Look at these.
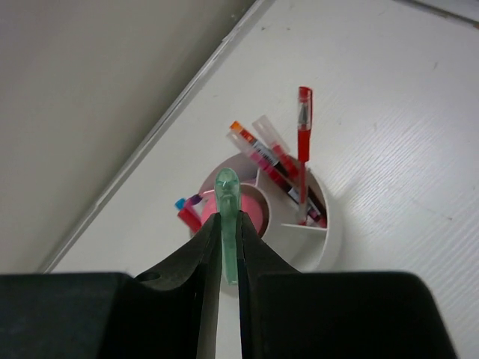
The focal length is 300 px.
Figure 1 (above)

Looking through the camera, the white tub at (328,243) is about 9.9 inches away.
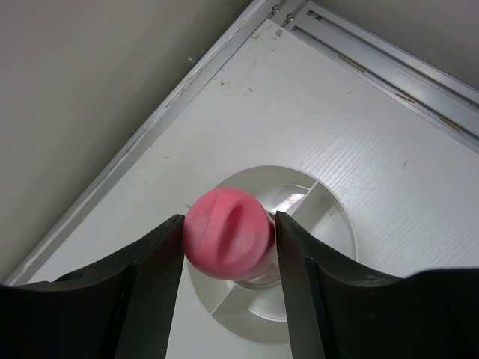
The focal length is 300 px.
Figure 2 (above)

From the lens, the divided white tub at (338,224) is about 12.7 inches away.
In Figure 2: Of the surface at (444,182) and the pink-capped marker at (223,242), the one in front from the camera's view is the pink-capped marker at (223,242).
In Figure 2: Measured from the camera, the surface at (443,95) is 12.9 inches away.
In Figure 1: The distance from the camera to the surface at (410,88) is 13.2 inches.
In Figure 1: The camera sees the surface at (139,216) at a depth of 19.2 inches.
